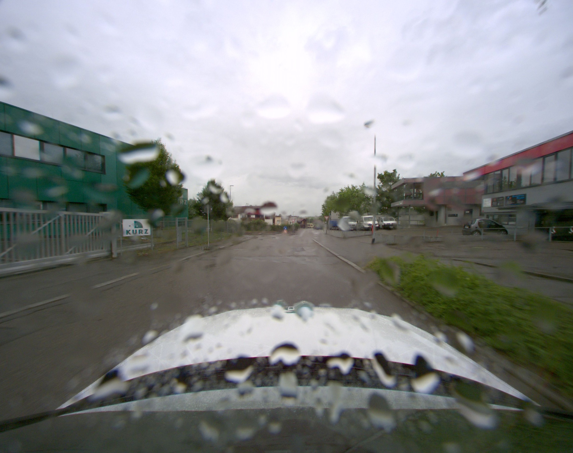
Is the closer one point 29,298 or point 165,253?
point 29,298

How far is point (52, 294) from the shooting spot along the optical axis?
16.4 feet

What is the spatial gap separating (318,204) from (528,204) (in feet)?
92.4

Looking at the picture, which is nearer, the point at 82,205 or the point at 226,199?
the point at 82,205

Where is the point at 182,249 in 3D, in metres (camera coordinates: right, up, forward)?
(-7.24, -1.60, 14.30)

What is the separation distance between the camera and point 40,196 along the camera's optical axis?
14.4 meters

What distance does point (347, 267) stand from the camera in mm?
7797

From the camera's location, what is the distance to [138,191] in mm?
17098

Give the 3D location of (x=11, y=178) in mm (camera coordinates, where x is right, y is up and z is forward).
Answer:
(-17087, 2811, 13142)

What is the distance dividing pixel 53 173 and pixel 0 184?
103 inches

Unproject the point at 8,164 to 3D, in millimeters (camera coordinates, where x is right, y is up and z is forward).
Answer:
(-17085, 3597, 12971)

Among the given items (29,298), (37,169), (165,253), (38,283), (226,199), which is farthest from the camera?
(226,199)

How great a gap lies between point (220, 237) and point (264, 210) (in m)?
52.4

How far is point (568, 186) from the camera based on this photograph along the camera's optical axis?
1291cm

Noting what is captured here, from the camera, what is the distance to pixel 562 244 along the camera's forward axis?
424 inches

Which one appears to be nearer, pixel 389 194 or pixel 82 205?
pixel 82 205

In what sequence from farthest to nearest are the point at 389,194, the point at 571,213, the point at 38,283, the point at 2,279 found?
the point at 389,194 > the point at 571,213 > the point at 2,279 > the point at 38,283

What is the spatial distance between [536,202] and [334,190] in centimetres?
2588

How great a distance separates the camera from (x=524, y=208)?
1360cm

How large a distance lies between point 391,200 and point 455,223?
11.4m

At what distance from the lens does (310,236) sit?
30.7 meters

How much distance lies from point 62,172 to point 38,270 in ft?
40.2

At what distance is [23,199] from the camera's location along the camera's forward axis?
13.6 metres
